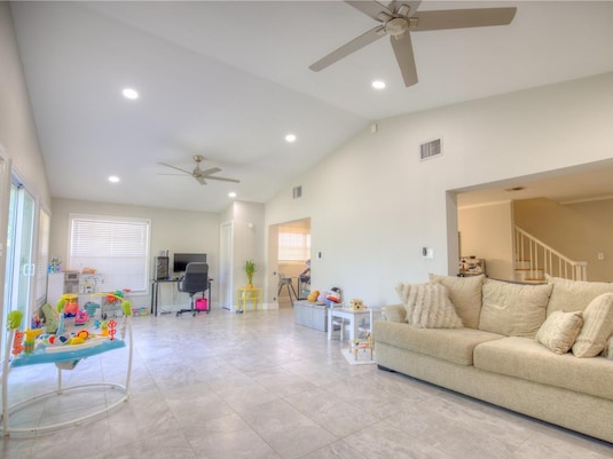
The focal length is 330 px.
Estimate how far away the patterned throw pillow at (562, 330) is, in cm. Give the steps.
Opposite edges: (577, 311), (555, 353)
True size ≈ 33.6 cm
Apparent size = √((577 - 555)² + (353 - 311)²) = 47 px
Depth = focal length × true size / apparent size = 330 × 33.6 / 47 = 235.9 cm
